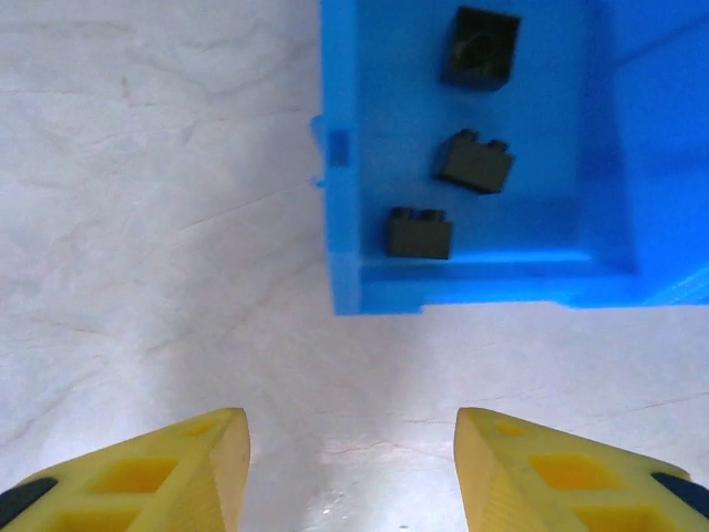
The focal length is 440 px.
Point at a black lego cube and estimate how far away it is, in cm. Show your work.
Position in the image: (481, 52)
Opposite edges: (452, 44), (513, 56)
Span in pixels = √((513 − 452)² + (56 − 44)²) = 62 px
Real span ≈ 3.1 cm
Depth = focal length × real span ÷ span in pixels = 440 × 3.1 ÷ 62 = 22.0 cm
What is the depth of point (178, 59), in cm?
23.4
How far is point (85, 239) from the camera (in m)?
0.245
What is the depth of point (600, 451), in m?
0.070
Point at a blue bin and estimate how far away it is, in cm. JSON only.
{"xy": [596, 222], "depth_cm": 23.1}
